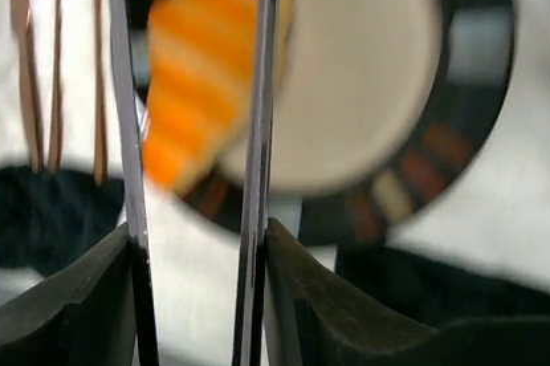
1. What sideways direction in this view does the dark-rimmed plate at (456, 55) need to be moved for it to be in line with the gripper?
Left.
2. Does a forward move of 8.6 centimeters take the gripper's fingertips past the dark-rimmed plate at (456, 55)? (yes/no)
No.
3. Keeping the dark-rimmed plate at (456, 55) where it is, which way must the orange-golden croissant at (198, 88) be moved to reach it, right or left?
Right.
